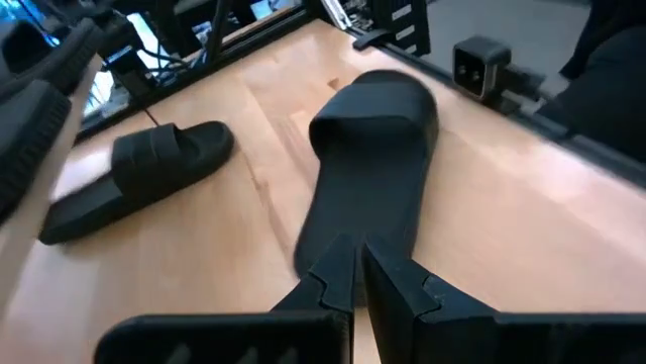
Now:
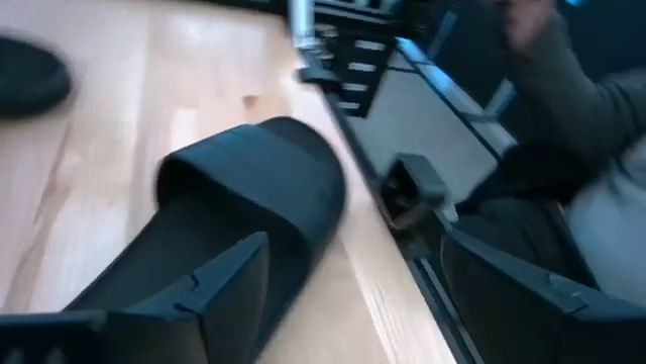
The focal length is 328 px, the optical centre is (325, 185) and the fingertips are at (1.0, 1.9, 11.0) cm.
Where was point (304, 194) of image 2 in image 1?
[399, 101]
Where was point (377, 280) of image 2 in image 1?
[485, 139]
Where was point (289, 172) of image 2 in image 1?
[382, 94]
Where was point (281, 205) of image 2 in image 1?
[389, 113]
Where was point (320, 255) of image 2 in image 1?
[434, 136]
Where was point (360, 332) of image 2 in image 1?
[487, 171]
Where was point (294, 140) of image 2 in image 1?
[375, 80]
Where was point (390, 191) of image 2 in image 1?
[463, 76]
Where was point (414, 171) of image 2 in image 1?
[471, 48]
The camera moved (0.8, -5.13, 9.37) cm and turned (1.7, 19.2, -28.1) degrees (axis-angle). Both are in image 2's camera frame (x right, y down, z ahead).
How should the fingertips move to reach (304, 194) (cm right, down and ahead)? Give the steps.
Same point in image 1: (399, 101)
Lens distortion: small
Corrected for the turn = (399, 101) rotated by (-1.7, -19.2, 28.1) degrees = (319, 131)
Disparity in y = 131 - 194 = -63 px
Pixels from centre = 131 - 185 = -54 px
Depth = (focal length * move down - pixels from centre * move ahead) / disparity = (328 * (-5.13) - (-54) * 9.37) / (-63) = (-1682.64 - (-505.98)) / (-63) = -1176.66 / (-63) = 18.7 cm
Right of the camera = (x - centre x) * depth / focal length = (304 - 325) * 18.7 / 328 = -1.2 cm
Down from the camera = (y - centre y) * depth / focal length = (194 - 185) * 18.7 / 328 = 0.5 cm
Offset = (right, down, depth) - fingertips = (-1.2, 0.5, 18.7) - (1.0, 1.9, 11.0) = (-2.2, -1.4, 7.7) cm
Would closing now pinch that exact spot? no
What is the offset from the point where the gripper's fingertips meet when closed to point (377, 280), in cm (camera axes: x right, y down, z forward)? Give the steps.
Same point in image 1: (485, 139)
Lens distortion: small
Corrected for the turn = (485, 139) rotated by (-1.7, -19.2, 28.1) degrees = (368, 200)
Disparity in y = 200 - 280 = -80 px
Pixels from centre = 200 - 185 = 15 px
Depth = (focal length * move down - pixels from centre * move ahead) / disparity = (328 * (-5.13) - 15 * 9.37) / (-80) = (-1682.64 - 140.55) / (-80) = -1823.19 / (-80) = 22.8 cm
Right of the camera = (x - centre x) * depth / focal length = (377 - 325) * 22.8 / 328 = 3.6 cm
Down from the camera = (y - centre y) * depth / focal length = (280 - 185) * 22.8 / 328 = 6.6 cm
Offset = (right, down, depth) - fingertips = (3.6, 6.6, 22.8) - (1.0, 1.9, 11.0) = (2.6, 4.7, 11.8) cm
Would closing now pinch that exact spot? no
